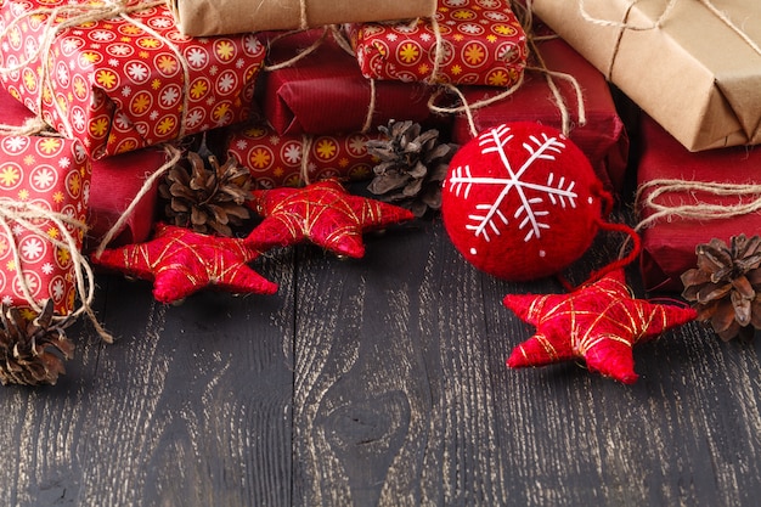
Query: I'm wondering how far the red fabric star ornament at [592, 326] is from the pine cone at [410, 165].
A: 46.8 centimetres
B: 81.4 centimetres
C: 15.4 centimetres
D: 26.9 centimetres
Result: C: 15.4 centimetres
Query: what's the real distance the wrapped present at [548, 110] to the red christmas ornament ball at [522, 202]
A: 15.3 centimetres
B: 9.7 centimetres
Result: B: 9.7 centimetres
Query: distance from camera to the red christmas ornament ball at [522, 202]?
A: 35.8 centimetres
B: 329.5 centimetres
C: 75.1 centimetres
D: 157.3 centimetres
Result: C: 75.1 centimetres
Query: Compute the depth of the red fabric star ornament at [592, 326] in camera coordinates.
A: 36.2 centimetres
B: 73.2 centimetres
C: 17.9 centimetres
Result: B: 73.2 centimetres
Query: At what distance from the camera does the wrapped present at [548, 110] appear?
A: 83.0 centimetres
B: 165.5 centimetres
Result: A: 83.0 centimetres
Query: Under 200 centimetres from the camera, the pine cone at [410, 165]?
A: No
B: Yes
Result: B: Yes
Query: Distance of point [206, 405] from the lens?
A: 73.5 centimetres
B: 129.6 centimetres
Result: A: 73.5 centimetres
